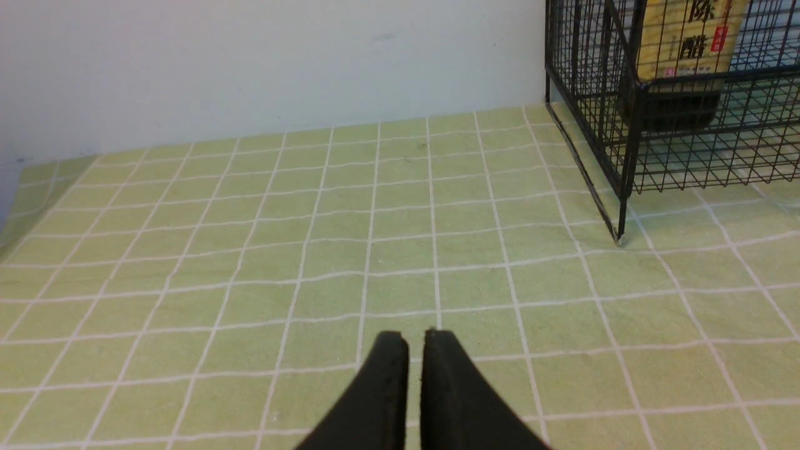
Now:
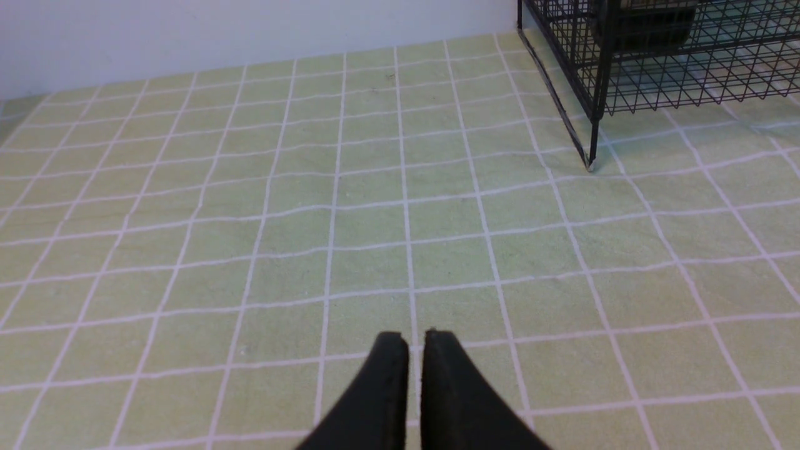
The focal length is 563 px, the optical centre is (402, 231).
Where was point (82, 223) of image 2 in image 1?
[126, 282]
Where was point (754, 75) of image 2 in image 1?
[781, 156]
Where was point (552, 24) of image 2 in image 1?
[580, 102]
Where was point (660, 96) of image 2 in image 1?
[687, 175]
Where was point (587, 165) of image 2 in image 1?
[616, 239]
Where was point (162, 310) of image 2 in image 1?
[198, 372]
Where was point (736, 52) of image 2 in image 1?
[763, 133]
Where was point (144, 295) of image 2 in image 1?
[182, 356]
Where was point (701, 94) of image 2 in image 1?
[728, 174]
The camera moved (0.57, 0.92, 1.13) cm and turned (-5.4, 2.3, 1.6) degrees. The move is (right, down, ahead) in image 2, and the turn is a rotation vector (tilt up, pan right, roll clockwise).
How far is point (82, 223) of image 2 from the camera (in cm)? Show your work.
Same point in image 1: (126, 282)
Lens distortion: small
Corrected for the turn = (126, 282) rotated by (5.4, -2.3, -1.6) degrees = (100, 237)
Disparity in x = 100 - 82 = 18 px
Pixels from centre = 100 - 402 = -302 px
Depth = (focal length * move right - pixels from centre * move ahead) / disparity = (563 * 0.57 - (-302) * 1.13) / 18 = (320.91 - (-341.26)) / 18 = 662.17 / 18 = 36.8 cm
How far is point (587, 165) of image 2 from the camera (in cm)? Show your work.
Same point in image 1: (616, 239)
Lens distortion: small
Corrected for the turn = (616, 239) rotated by (5.4, -2.3, -1.6) degrees = (591, 180)
Disparity in y = 180 - 165 = 15 px
Pixels from centre = 180 - 231 = -51 px
Depth = (focal length * move down - pixels from centre * move ahead) / disparity = (563 * 0.92 - (-51) * 1.13) / 15 = (517.96 - (-57.63)) / 15 = 575.59 / 15 = 38.4 cm
